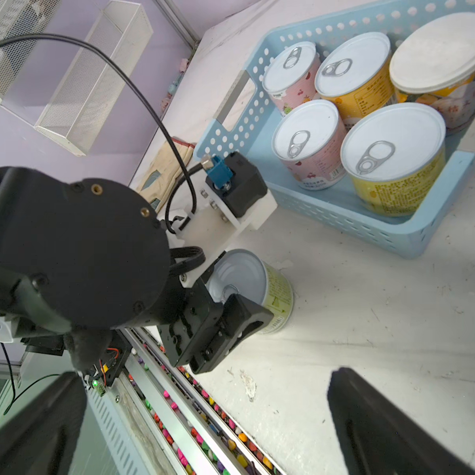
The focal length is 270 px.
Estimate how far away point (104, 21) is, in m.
0.650
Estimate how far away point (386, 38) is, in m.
0.270
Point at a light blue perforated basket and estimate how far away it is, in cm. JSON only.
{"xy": [349, 20], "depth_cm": 30.2}
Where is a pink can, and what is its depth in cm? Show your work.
Location: (309, 134)
Endpoints: (295, 109), (333, 184)
Apparent size = sqrt((333 - 295)^2 + (184 - 109)^2) = 84 px
Real size: about 9.5 cm
Distance = focal length * real size / apparent size = 270 * 9.5 / 84 = 30.5 cm
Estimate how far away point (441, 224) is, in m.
0.237
